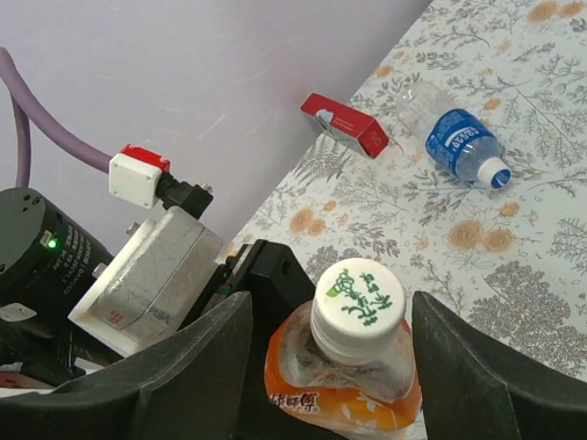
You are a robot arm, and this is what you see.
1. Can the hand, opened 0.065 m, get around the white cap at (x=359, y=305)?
Yes.
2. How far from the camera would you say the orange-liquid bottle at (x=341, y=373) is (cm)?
17.5 cm.
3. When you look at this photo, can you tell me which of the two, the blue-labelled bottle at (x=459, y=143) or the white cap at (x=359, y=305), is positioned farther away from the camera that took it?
The blue-labelled bottle.
